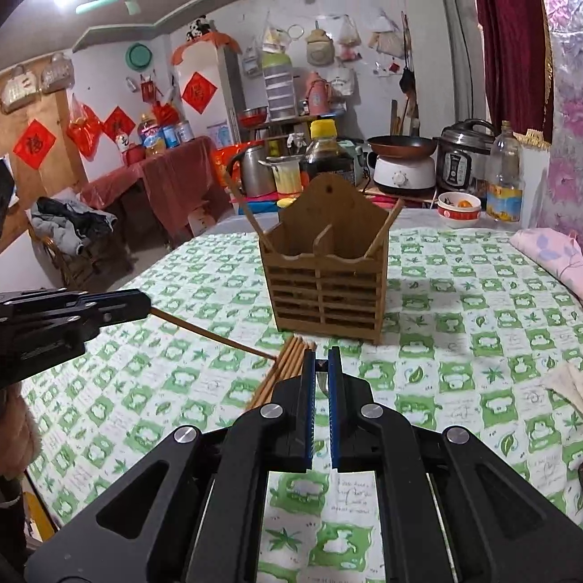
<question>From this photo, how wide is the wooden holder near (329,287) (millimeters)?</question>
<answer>148 mm, roughly.</answer>
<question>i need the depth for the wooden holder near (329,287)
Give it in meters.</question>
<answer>The depth is 0.32 m.</answer>
